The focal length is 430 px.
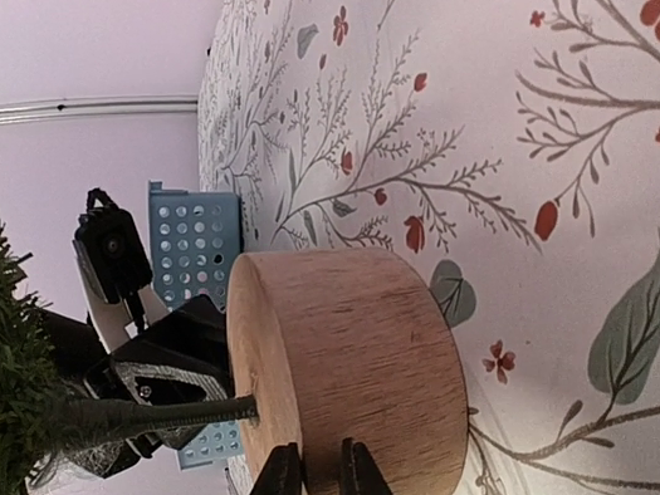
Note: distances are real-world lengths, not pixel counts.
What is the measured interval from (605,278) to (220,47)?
515 millimetres

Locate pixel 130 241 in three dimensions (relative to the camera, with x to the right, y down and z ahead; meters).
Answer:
(-0.115, -0.003, 0.228)

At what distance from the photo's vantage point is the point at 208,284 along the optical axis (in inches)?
14.62

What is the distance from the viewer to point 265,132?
29.2cm

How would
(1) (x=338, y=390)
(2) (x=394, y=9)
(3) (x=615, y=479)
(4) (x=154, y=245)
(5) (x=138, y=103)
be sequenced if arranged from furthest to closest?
(5) (x=138, y=103)
(4) (x=154, y=245)
(2) (x=394, y=9)
(1) (x=338, y=390)
(3) (x=615, y=479)

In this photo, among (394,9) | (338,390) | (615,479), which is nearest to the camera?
(615,479)

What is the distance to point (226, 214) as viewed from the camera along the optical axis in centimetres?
37.6

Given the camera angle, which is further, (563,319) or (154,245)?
(154,245)

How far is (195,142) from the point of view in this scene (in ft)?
2.602

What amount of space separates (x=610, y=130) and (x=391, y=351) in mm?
76

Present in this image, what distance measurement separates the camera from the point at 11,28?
0.425 m

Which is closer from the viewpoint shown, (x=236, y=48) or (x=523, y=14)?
(x=523, y=14)

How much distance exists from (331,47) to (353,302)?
0.403 feet

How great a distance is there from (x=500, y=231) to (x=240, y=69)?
338 millimetres

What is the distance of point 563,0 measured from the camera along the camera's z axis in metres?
0.070

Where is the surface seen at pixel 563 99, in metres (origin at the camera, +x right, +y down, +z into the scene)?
(0.048, -0.030, 0.076)

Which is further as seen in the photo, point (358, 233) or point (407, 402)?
point (358, 233)

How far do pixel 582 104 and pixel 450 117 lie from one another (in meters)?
0.044

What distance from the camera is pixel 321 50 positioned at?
0.191 metres

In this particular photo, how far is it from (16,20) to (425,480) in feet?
2.160

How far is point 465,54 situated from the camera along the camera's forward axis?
10.2 cm

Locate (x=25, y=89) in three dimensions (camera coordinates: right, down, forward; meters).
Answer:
(-0.549, -0.286, 0.602)

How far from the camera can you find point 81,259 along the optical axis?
0.713ft
